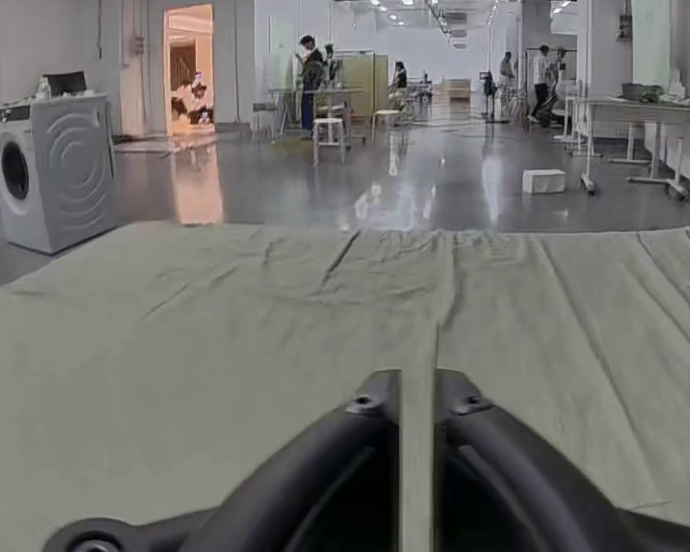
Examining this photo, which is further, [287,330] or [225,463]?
[287,330]

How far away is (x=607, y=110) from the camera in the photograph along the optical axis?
2825 mm

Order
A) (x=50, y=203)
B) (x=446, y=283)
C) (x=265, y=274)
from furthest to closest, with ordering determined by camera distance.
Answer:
(x=50, y=203), (x=265, y=274), (x=446, y=283)

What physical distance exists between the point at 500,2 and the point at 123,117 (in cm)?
656.0

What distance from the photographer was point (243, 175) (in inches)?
169.17

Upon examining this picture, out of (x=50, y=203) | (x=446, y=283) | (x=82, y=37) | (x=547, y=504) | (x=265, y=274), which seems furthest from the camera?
(x=82, y=37)

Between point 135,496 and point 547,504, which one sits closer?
point 547,504

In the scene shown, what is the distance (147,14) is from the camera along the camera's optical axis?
652.7cm

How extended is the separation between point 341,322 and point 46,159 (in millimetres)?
2217

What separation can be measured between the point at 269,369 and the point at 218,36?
743.0 centimetres

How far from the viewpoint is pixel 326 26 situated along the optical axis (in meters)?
6.959

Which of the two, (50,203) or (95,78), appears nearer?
(50,203)

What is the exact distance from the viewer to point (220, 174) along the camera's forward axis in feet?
14.515

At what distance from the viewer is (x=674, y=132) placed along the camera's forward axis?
3.150m

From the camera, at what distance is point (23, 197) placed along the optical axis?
2155 mm

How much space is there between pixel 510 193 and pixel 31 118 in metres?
3.251

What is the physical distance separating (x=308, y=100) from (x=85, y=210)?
14.592 feet

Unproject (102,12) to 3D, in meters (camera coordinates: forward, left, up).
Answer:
(5.966, 4.298, 4.110)

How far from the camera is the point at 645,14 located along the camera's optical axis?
3053 mm

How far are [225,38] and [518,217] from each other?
603.0 centimetres

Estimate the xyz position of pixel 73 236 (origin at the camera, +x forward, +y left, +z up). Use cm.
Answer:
(232.6, 158.8, 15.4)

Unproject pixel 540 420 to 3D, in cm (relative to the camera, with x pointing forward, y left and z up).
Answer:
(45.1, -20.7, -16.9)

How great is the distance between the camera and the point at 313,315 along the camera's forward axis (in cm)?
71.8
